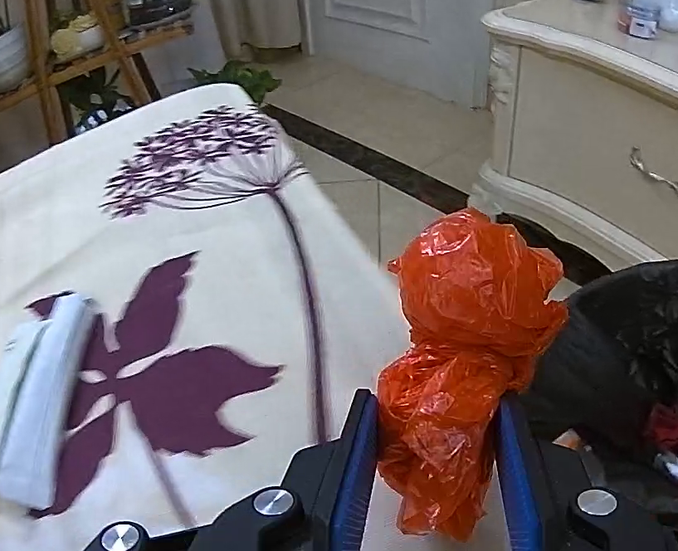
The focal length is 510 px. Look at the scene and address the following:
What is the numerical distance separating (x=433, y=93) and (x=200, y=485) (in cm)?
170.7

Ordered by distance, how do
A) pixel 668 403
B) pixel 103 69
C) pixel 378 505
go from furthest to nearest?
pixel 103 69, pixel 668 403, pixel 378 505

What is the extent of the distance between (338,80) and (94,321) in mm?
1781

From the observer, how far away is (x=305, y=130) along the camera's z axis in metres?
1.576

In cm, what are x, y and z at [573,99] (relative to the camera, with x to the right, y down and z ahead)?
(38.1, -29.8, 75.4)

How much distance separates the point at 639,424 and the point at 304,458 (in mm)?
282

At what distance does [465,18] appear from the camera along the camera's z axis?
4.566 ft

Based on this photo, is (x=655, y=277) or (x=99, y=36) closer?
(x=655, y=277)

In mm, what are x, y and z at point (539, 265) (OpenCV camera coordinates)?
(49, -2, 120)

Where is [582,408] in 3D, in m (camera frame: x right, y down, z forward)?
(0.141, 0.080, 0.270)

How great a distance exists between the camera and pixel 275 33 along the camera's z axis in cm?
193.4

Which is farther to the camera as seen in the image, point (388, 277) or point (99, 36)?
point (99, 36)

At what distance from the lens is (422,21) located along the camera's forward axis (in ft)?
5.005

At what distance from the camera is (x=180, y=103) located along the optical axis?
35.4 centimetres

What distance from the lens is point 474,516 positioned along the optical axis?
0.360 ft

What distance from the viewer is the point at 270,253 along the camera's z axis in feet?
0.715

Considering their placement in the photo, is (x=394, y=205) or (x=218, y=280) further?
(x=394, y=205)

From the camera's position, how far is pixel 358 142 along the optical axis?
1488mm

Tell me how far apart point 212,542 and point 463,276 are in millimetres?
78

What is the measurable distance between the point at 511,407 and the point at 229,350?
4.33 inches

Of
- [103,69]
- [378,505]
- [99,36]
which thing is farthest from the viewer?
[103,69]

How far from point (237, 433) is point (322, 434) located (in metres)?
0.028

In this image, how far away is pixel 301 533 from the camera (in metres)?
0.076
